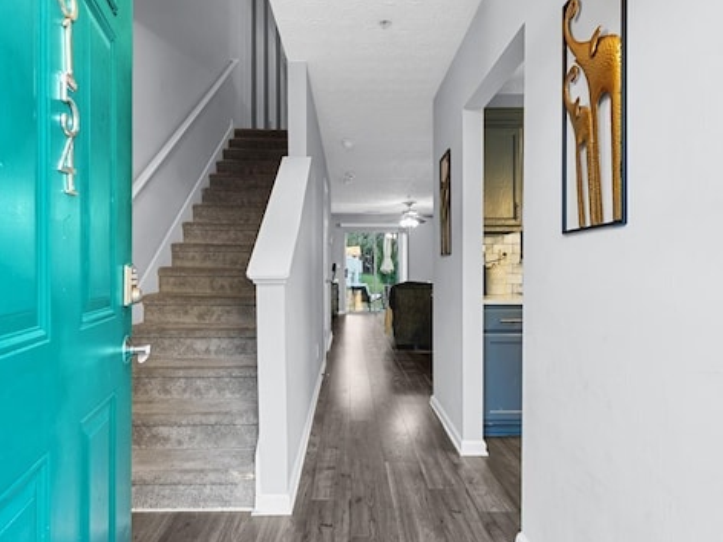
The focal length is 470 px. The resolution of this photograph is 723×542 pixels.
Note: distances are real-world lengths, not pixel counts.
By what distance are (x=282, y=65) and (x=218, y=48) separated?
1.85 meters

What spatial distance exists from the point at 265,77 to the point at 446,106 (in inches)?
157

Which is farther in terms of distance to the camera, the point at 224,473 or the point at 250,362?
the point at 250,362

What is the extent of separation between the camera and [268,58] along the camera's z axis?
6.51m

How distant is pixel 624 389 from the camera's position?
120 cm

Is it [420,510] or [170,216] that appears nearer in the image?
[420,510]

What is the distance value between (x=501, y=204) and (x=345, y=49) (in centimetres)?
159

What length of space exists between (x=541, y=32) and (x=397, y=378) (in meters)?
3.71

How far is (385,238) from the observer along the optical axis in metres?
13.3

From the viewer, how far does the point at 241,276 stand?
336cm

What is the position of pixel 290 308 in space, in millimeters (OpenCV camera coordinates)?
(-357, 187, 2319)

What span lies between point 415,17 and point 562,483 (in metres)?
2.35

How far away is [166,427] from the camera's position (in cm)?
233

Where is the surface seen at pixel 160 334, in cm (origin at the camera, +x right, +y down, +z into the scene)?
(-120, 38, 276)

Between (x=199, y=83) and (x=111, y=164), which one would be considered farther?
(x=199, y=83)

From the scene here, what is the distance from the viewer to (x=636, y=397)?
3.77 ft

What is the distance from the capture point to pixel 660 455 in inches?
41.8

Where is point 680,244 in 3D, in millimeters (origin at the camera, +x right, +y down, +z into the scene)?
(673, -56, 995)

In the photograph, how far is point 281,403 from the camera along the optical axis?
2127 millimetres

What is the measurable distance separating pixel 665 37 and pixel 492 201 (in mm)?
2556

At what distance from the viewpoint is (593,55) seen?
51.7 inches

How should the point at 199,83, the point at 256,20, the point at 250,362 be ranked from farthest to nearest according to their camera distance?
the point at 256,20 → the point at 199,83 → the point at 250,362

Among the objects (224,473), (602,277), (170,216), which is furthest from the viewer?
(170,216)
